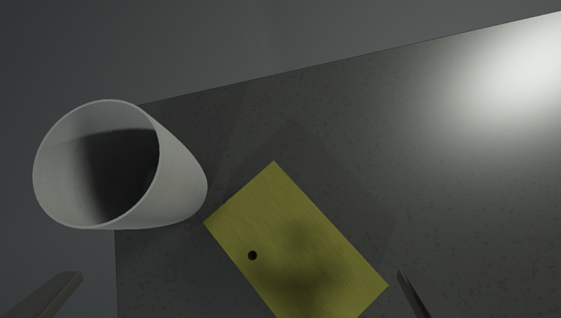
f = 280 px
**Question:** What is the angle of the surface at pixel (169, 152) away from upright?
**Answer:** 0°

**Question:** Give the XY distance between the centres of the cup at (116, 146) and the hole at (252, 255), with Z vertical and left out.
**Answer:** 11.9 cm

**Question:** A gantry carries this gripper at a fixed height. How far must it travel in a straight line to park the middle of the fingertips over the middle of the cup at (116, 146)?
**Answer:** 13.6 cm

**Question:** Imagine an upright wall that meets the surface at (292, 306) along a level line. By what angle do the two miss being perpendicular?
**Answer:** 0°

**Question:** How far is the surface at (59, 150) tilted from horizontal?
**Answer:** 90°

